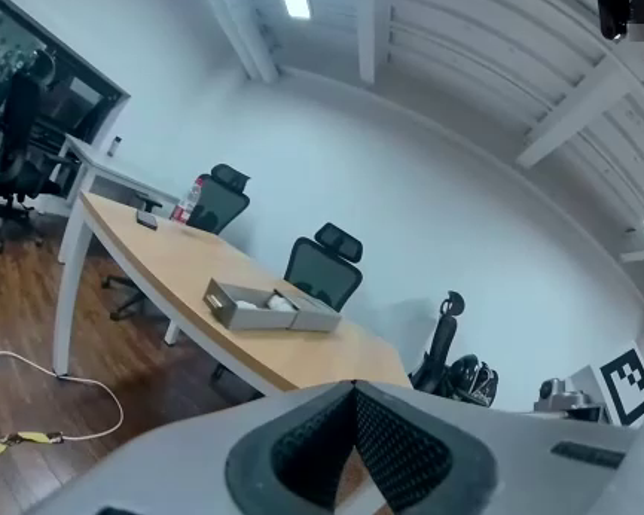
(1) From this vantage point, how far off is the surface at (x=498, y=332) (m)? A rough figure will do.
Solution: roughly 1.63 m
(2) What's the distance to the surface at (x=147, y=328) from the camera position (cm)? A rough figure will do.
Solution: roughly 128 cm
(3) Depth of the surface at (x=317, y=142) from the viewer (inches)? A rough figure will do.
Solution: roughly 84 in
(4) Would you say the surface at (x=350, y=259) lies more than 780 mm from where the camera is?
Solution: yes
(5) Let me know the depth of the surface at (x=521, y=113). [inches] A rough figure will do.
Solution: roughly 56 in
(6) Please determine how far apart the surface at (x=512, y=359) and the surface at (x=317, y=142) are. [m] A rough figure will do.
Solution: roughly 2.86 m
